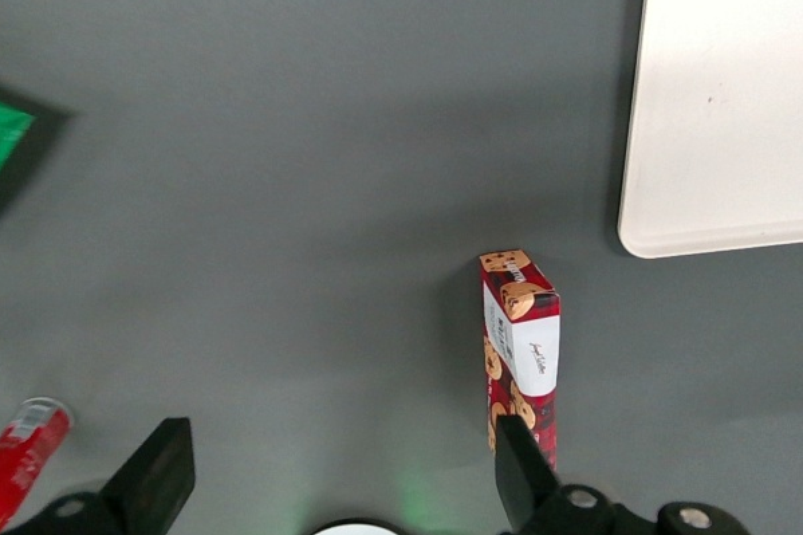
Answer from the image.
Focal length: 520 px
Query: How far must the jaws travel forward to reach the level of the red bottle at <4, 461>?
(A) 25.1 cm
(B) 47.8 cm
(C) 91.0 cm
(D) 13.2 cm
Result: (A) 25.1 cm
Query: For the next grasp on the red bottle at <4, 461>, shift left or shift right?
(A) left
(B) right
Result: (A) left
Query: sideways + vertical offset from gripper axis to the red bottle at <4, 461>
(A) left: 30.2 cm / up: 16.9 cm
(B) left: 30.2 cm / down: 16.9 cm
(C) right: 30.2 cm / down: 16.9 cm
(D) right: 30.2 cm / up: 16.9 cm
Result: (B) left: 30.2 cm / down: 16.9 cm
